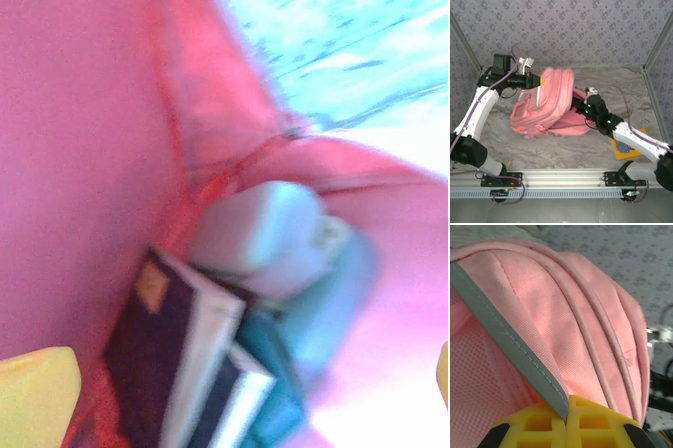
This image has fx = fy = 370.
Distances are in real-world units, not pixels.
distance from the point at x=293, y=206 to the point at x=301, y=355	9.1 centimeters.
depth to the point at x=301, y=355	21.8 centimeters.
range to the point at x=47, y=414	8.5 centimeters.
depth at the point at x=319, y=26	48.8 centimeters.
lens-to-point at x=293, y=206 distance	22.2 centimeters.
more distant: the point at x=261, y=255 or the point at x=408, y=24	The point at x=408, y=24.
depth at the point at x=311, y=122	45.3 centimeters.
